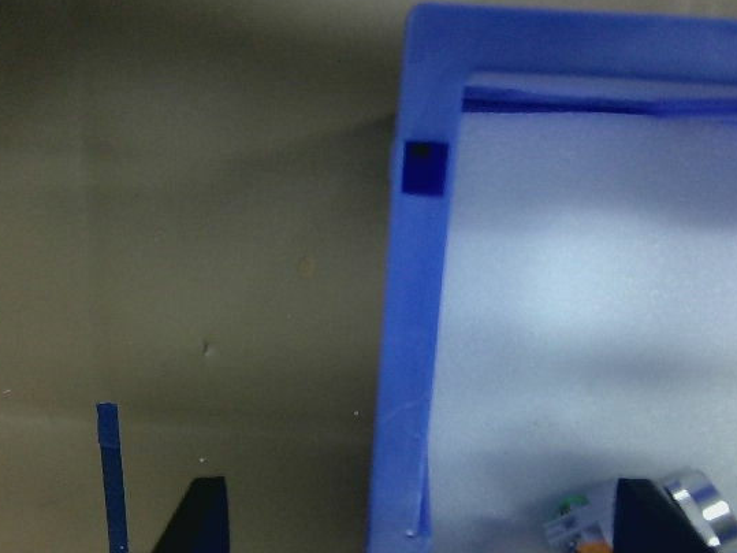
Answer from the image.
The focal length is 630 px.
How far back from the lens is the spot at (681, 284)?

24.2 cm

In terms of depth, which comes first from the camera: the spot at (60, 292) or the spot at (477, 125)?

the spot at (477, 125)

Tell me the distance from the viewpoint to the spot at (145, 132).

25.4 cm

